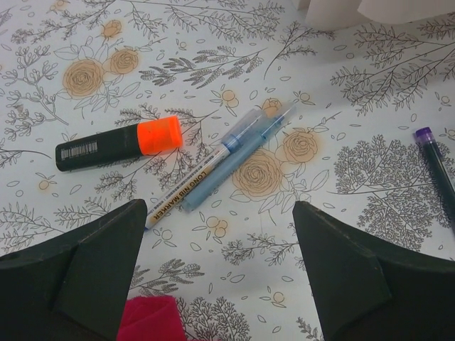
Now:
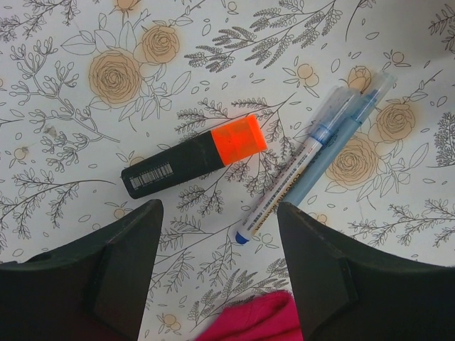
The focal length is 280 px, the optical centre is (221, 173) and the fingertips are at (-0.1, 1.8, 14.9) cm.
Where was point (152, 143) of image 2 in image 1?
[93, 130]
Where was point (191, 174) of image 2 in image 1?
[112, 154]
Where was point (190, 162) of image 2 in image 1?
[114, 143]
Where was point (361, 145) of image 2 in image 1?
[268, 161]
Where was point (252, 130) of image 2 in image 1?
[169, 125]
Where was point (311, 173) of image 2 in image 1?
[216, 174]
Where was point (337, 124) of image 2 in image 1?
[245, 136]
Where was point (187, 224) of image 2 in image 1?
[98, 206]
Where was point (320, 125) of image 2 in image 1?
[231, 134]
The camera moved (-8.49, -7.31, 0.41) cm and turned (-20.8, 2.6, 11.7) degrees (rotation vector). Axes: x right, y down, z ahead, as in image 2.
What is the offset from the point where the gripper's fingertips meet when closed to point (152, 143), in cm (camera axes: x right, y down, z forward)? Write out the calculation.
In image 1: (93, 130)
Lens distortion: small
Without the rotation = (93, 130) rotated by (20.8, -2.6, -11.7) degrees = (43, 47)
Shift in x = 43 - 152 = -109 px
Pixels from centre = 43 - 221 = -178 px
Depth = (focal length * move right - pixels from centre * move ahead) / shift = (280 * (-8.49) - (-178) * 0.41) / (-109) = (-2377.2 - (-72.98)) / (-109) = -2304.22 / (-109) = 21.1 cm
Right of the camera = (x - centre x) * depth / focal length = (152 - 221) * 21.1 / 280 = -5.2 cm
Down from the camera = (y - centre y) * depth / focal length = (143 - 173) * 21.1 / 280 = -2.3 cm
From the fingertips = (right, down, depth) - fingertips = (-5.2, -2.3, 21.1) - (-0.1, 1.8, 14.9) = (-5.1, -4.1, 6.2) cm
Would closing now pinch that exact spot? no
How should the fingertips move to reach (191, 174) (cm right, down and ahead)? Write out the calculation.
In image 1: (112, 154)
Lens distortion: small
Without the rotation = (112, 154) rotated by (20.8, -2.6, -11.7) degrees = (75, 71)
Shift in x = 75 - 191 = -116 px
Pixels from centre = 75 - 221 = -146 px
Depth = (focal length * move right - pixels from centre * move ahead) / shift = (280 * (-8.49) - (-146) * 0.41) / (-116) = (-2377.2 - (-59.86)) / (-116) = -2317.34 / (-116) = 20.0 cm
Right of the camera = (x - centre x) * depth / focal length = (191 - 221) * 20.0 / 280 = -2.1 cm
Down from the camera = (y - centre y) * depth / focal length = (174 - 173) * 20.0 / 280 = 0.1 cm
From the fingertips = (right, down, depth) - fingertips = (-2.1, 0.1, 20.0) - (-0.1, 1.8, 14.9) = (-2.0, -1.7, 5.1) cm
Would closing now pinch that exact spot? no
